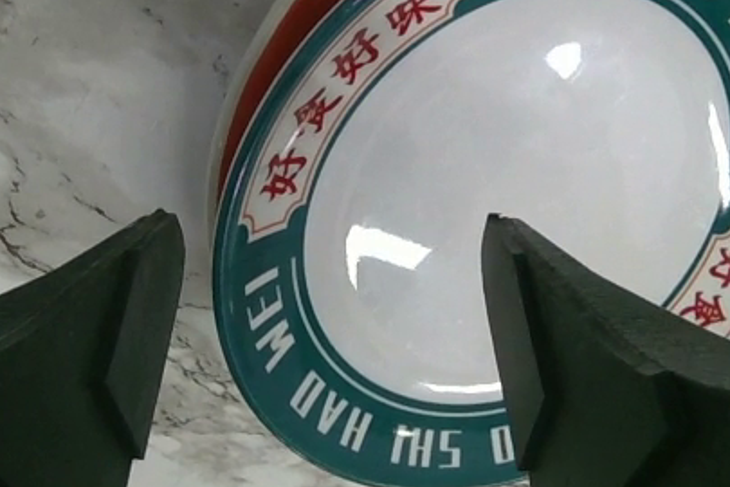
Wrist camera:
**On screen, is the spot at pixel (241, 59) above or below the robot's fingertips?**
above

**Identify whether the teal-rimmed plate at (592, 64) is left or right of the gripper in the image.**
right

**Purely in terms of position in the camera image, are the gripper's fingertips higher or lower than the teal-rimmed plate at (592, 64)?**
lower

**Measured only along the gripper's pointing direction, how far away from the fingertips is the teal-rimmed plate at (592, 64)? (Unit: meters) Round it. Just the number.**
0.07

